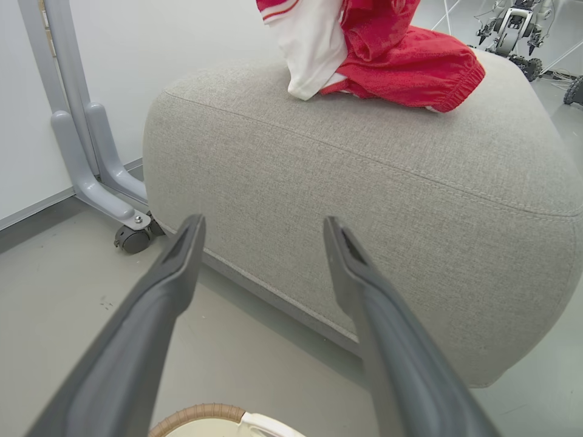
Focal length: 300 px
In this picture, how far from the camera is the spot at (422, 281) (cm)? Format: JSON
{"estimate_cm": 30.1}
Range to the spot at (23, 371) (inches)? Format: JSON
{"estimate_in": 14.5}
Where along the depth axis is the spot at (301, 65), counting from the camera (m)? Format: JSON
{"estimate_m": 0.317}
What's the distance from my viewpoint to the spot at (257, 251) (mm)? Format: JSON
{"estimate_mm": 386}
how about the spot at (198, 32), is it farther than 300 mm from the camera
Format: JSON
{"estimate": true}
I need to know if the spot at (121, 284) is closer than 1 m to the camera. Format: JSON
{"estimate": true}
